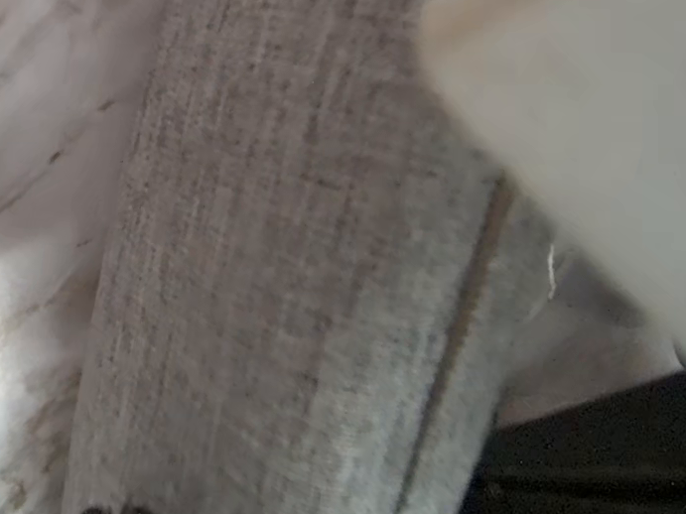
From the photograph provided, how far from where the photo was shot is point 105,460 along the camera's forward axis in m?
0.098

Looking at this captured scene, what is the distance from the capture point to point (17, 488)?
125mm

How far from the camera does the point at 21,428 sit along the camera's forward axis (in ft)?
0.391

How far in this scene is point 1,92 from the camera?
90 mm

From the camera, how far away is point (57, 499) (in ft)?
0.434

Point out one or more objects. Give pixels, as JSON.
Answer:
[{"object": "grey fabric glasses case", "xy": [296, 215]}]

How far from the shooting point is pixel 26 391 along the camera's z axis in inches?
4.58
